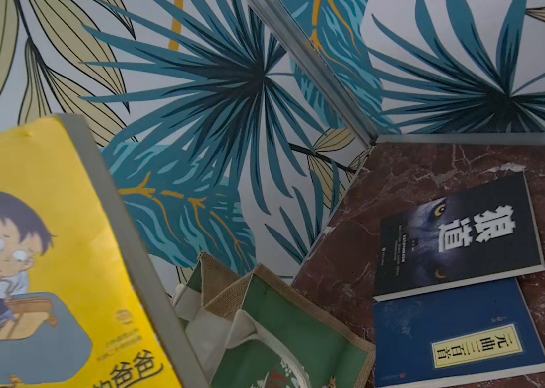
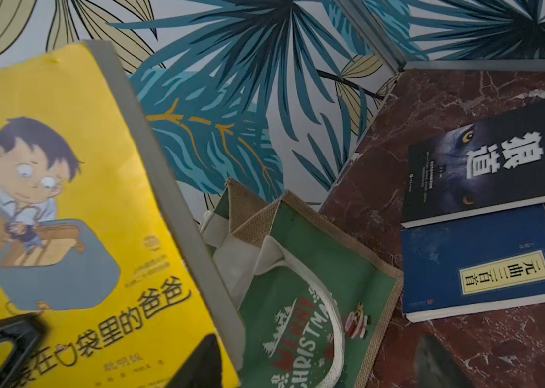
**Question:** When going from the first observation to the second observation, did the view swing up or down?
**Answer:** Down

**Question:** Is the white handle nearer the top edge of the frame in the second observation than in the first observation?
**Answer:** Yes

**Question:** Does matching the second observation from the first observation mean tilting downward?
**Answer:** Yes

